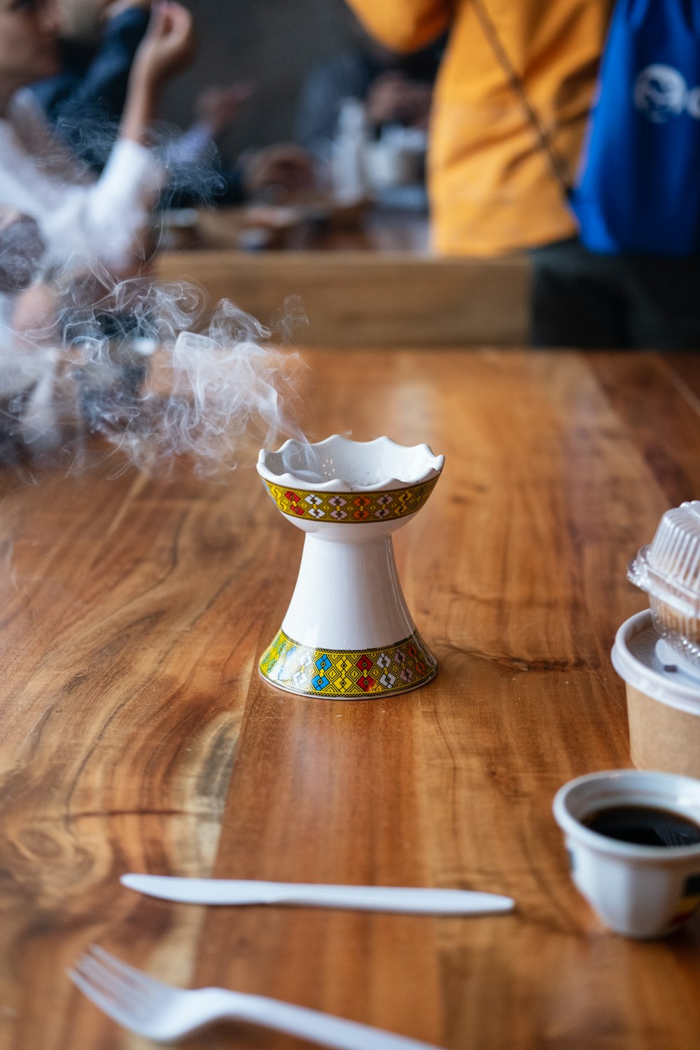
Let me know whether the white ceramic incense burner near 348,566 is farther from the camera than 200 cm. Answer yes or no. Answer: No.
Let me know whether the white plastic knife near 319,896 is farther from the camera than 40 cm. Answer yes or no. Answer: Yes.
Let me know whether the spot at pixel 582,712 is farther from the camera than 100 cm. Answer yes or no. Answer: No.
